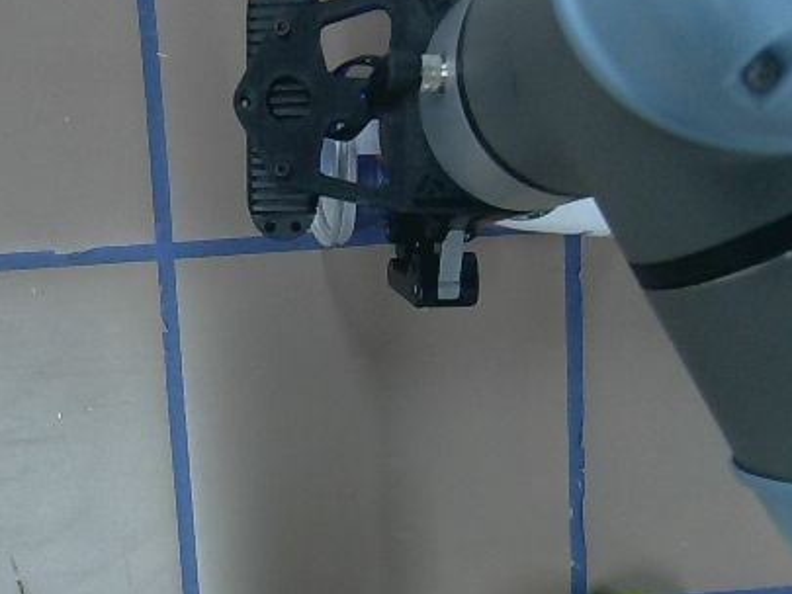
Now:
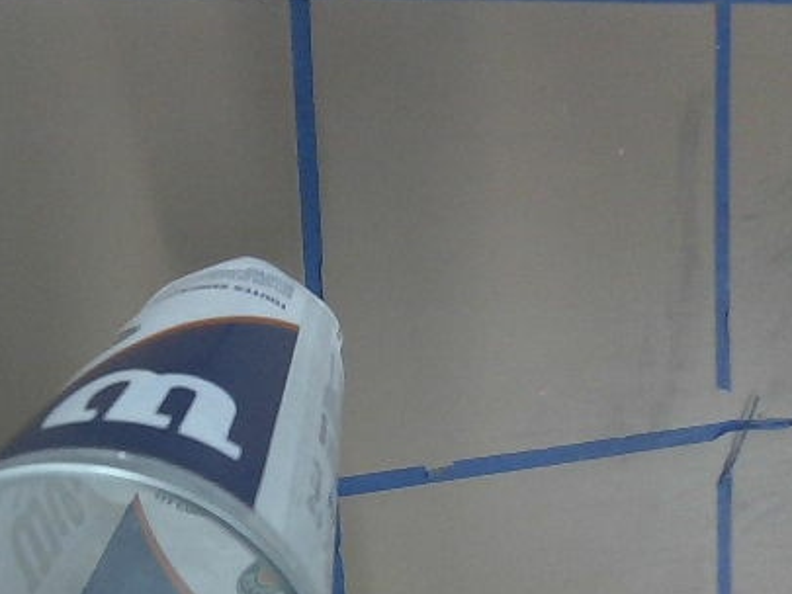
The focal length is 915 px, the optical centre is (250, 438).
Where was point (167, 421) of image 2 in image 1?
out of view
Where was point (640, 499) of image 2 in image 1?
out of view
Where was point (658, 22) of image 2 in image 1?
out of view
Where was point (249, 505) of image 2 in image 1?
out of view
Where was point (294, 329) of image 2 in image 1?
out of view
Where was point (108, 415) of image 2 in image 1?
out of view
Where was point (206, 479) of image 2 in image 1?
out of view
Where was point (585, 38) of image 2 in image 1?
out of view
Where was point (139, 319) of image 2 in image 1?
out of view
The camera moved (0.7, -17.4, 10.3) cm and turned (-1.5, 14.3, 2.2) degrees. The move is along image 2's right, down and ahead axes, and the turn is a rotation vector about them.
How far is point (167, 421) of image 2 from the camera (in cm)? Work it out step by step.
Match in image 1: out of view, so can't triangulate
Estimated depth ≈ 16.4 cm
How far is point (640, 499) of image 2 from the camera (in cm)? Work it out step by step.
Match in image 1: out of view, so can't triangulate
Estimated depth ≈ 51.4 cm
